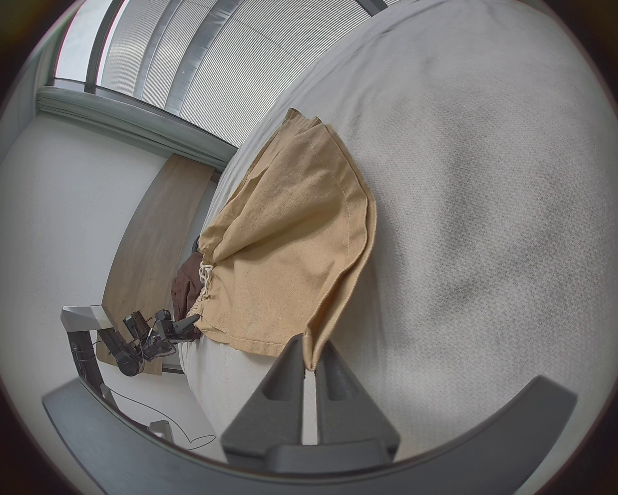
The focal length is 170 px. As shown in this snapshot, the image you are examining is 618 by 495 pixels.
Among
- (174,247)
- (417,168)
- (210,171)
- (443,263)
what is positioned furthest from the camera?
(210,171)

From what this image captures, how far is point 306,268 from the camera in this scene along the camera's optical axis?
0.139 metres

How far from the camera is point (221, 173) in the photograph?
1.278 meters

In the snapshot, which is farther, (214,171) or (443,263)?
(214,171)

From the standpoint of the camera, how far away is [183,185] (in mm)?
1014

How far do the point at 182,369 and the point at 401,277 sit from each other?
1153mm

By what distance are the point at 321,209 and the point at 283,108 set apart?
55.5 centimetres

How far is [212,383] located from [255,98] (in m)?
1.420

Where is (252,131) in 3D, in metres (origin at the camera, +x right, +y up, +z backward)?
(-0.370, 0.774, -0.937)

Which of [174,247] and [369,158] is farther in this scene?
[174,247]

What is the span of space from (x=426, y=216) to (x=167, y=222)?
4.169 feet

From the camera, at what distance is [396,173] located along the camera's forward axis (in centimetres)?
10.2

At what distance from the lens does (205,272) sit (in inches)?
15.19

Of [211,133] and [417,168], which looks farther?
[211,133]

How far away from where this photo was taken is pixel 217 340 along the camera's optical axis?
24.5 centimetres

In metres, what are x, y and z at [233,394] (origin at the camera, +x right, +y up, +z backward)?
(-0.104, -0.204, -0.174)

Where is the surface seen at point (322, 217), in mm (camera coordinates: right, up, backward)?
(12, 26, -138)

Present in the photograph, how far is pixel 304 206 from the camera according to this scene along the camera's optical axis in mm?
136

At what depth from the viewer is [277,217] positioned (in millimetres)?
157

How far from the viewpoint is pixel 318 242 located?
0.450 feet

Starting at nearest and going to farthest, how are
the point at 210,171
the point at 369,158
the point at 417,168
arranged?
the point at 417,168, the point at 369,158, the point at 210,171

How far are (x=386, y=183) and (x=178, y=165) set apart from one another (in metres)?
1.525

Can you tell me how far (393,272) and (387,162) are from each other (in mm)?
81
